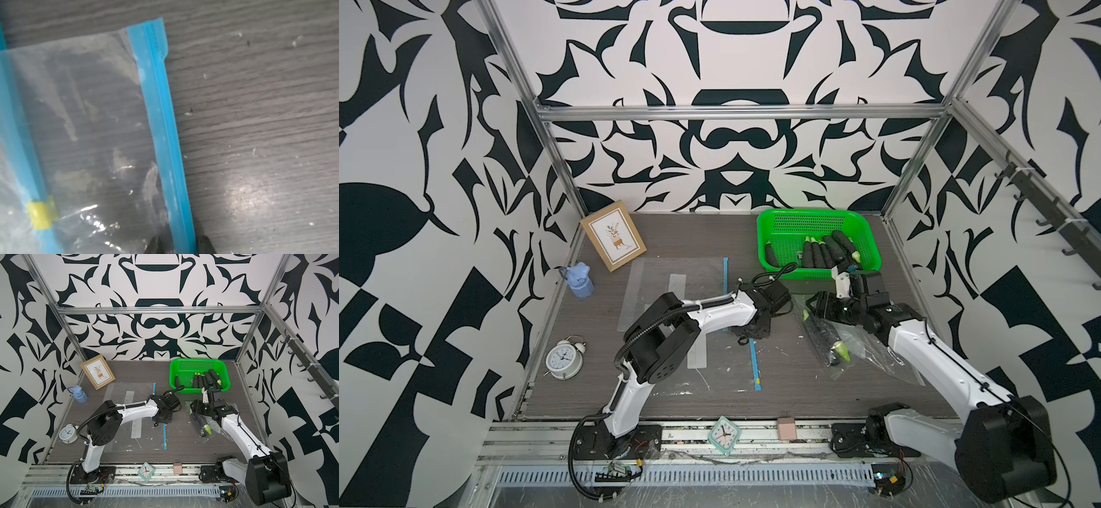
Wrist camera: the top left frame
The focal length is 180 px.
The gripper, to aim squarely at the yellow slider at (42, 212), must move in the image up.
The lateral offset of the yellow slider at (42, 212) from the gripper fingertips is 6.5 cm left.
Relative to the camera, the yellow slider at (42, 212) sits at a depth of 8.4 cm.
